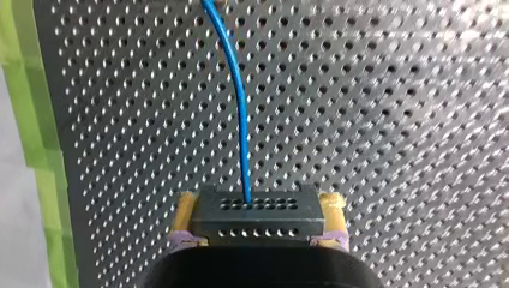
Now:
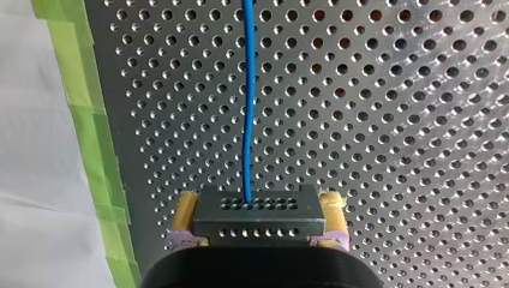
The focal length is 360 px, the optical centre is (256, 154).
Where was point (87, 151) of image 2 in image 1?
[53, 261]
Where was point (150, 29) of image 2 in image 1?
[110, 179]
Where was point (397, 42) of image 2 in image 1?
hidden
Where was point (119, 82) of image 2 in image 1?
[84, 212]
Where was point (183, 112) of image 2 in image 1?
[131, 235]
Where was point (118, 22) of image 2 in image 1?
[87, 173]
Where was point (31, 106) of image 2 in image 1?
[14, 225]
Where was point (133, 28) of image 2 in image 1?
[98, 178]
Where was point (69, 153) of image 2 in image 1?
[39, 261]
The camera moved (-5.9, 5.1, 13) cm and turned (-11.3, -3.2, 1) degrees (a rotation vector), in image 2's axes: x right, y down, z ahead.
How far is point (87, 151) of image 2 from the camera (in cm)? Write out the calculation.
Match in image 1: (53, 261)
Lens distortion: small
With the camera's turn undone = (53, 261) rotated by (11.3, 3.2, -1) degrees = (87, 188)
Shift in y = 188 - 151 = 37 px
Pixels from centre = 188 - 154 = 34 px
Depth = (focal length * move down - pixels from centre * move ahead) / shift = (360 * 5.1 - 34 * 13) / 37 = (1836 - 442) / 37 = 1394 / 37 = 37.7 cm
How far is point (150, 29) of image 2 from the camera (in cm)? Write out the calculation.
Match in image 1: (110, 179)
Lens distortion: small
With the camera's turn undone = (110, 179) rotated by (11.3, 3.2, -1) degrees = (132, 110)
Shift in y = 110 - 29 = 81 px
Pixels from centre = 110 - 154 = -44 px
Depth = (focal length * move down - pixels from centre * move ahead) / shift = (360 * 5.1 - (-44) * 13) / 81 = (1836 - (-572)) / 81 = 2408 / 81 = 29.7 cm
